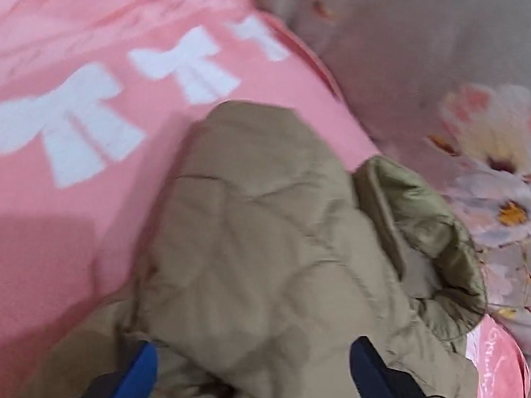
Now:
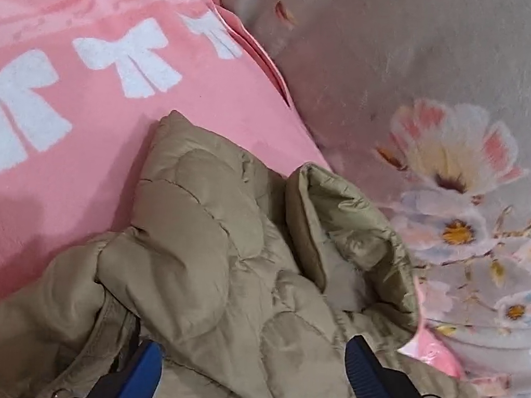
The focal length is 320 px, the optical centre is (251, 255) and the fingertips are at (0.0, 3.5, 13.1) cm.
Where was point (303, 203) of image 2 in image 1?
[376, 194]
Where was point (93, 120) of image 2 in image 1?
[164, 127]
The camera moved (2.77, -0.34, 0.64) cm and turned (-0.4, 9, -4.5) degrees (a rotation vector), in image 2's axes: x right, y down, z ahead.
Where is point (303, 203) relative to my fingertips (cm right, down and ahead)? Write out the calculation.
Match in image 1: (376, 194)
Lens distortion: too large to triangulate
Estimated depth ~ 28.6 cm
Right of the camera ~ 4.7 cm
Down from the camera ~ -4.8 cm
Offset = (right, down, depth) - fingertips = (4.7, -4.8, 28.6) - (0.0, 3.5, 13.1) = (4.7, -8.3, 15.5) cm
Between the fingers? no
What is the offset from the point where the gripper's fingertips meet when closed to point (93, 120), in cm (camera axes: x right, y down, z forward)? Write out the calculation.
Match in image 1: (164, 127)
Lens distortion: too large to triangulate
Estimated depth ~ 21.1 cm
Right of the camera ~ -12.3 cm
Down from the camera ~ -10.6 cm
Offset = (right, down, depth) - fingertips = (-12.3, -10.6, 21.1) - (0.0, 3.5, 13.1) = (-12.3, -14.1, 8.0) cm
Between the fingers? no
